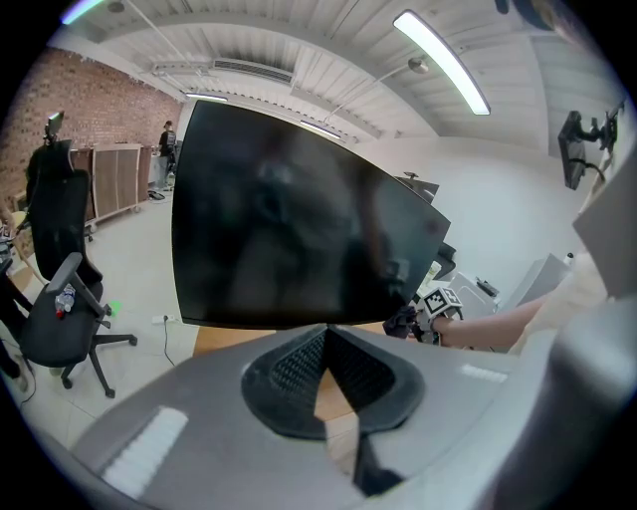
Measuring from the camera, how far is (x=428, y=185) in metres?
1.616

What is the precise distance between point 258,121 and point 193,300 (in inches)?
11.13

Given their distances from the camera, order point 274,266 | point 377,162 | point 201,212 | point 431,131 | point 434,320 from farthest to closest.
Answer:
point 377,162, point 431,131, point 434,320, point 274,266, point 201,212

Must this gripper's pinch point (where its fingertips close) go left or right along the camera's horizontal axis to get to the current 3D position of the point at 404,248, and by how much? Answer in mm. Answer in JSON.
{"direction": "right", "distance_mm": 184}

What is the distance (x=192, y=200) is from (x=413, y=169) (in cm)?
317.4

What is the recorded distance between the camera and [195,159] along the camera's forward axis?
0.446 ft

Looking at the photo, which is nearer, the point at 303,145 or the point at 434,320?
the point at 303,145

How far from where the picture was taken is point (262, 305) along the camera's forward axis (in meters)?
0.248

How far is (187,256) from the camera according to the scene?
17.6cm

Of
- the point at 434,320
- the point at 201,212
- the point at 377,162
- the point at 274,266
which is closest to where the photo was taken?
the point at 201,212

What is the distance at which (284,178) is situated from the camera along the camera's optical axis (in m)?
0.184

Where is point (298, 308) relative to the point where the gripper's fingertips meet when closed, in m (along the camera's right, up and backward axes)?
(-0.050, -0.053, -0.166)

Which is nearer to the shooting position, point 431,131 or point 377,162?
point 431,131

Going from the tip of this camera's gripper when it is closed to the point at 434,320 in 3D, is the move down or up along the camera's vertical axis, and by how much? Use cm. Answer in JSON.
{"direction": "down", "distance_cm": 12.2}

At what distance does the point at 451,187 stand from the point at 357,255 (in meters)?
2.476

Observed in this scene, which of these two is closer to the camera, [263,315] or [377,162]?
[263,315]

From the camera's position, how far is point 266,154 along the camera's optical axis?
0.164 metres

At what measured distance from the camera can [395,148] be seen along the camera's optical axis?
2705mm

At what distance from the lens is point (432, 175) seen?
1946mm

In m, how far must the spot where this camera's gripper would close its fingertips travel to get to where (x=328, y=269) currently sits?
0.157

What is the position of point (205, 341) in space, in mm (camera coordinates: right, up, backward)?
(-349, -270, -354)

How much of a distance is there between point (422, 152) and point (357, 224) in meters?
3.131

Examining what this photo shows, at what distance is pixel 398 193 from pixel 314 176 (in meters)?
0.166

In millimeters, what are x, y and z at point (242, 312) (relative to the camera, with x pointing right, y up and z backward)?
(-138, -106, -240)

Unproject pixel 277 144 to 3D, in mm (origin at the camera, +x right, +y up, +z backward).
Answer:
(-54, 137, -163)

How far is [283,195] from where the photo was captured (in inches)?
7.58

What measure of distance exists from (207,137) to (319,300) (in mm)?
311
